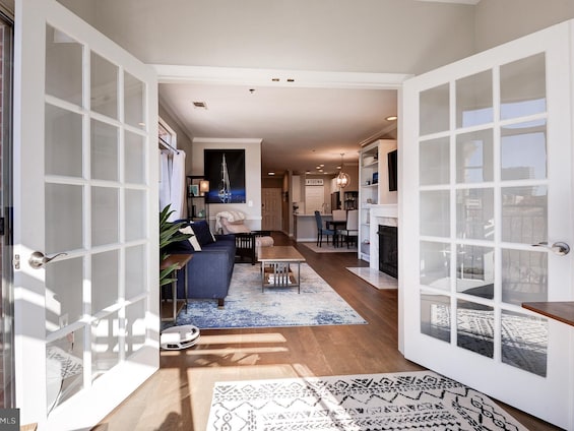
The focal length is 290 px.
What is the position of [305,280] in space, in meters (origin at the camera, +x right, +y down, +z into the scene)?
(0.28, 1.03, 4.61)

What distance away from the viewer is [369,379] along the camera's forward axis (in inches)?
76.4

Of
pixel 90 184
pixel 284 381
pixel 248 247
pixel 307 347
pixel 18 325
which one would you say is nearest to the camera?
pixel 18 325

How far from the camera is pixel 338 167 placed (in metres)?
10.4

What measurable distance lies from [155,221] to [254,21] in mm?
1568

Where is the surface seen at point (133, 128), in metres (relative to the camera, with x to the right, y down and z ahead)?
(-0.98, -0.55, 1.80)

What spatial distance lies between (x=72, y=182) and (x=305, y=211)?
33.3 feet

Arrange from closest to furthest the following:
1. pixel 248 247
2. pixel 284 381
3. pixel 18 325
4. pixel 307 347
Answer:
pixel 18 325, pixel 284 381, pixel 307 347, pixel 248 247

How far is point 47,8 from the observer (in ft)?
4.06

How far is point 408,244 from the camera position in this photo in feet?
7.08

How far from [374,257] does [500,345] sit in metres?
3.79

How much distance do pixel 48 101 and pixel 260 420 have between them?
6.18 ft

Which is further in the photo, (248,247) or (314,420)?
(248,247)

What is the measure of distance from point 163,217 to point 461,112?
7.64 feet

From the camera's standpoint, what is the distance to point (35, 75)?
3.90 ft

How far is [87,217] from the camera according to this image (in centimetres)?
145

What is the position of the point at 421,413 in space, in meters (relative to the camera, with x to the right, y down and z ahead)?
(0.73, 1.09, 1.63)

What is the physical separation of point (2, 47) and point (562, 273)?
9.81 ft

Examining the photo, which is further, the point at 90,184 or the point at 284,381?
the point at 284,381

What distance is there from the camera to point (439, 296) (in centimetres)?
204

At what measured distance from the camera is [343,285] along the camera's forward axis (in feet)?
14.3

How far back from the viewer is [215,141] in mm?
6372

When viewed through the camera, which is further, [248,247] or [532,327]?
[248,247]
